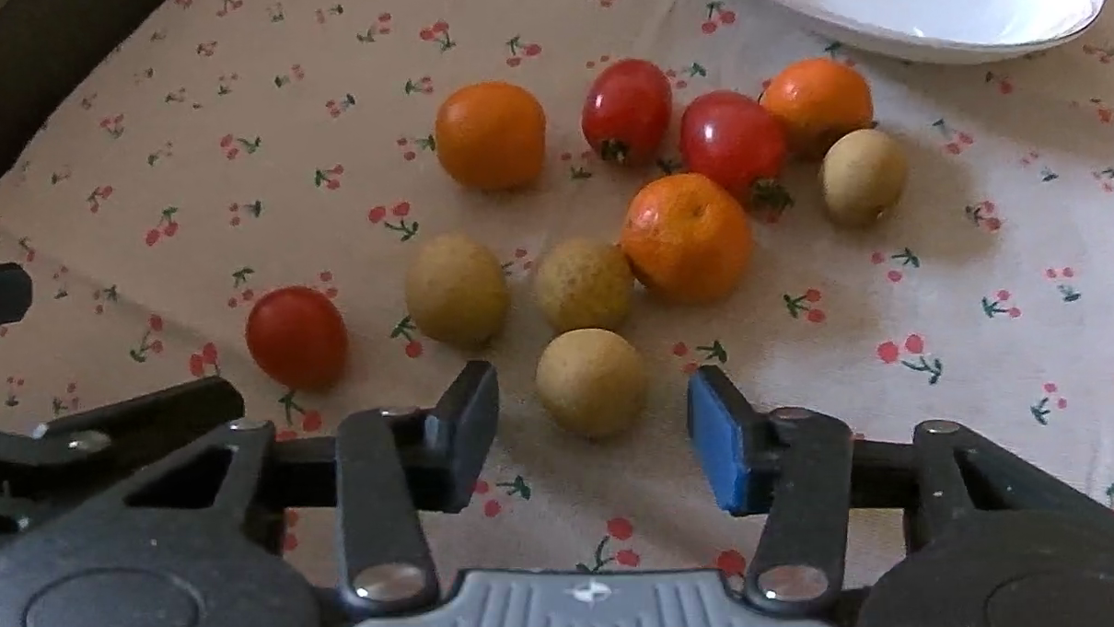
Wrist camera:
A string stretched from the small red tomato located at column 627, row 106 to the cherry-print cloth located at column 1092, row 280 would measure 160 mm.
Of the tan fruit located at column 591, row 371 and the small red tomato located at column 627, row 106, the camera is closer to the tan fruit.
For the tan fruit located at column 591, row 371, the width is 27 mm.
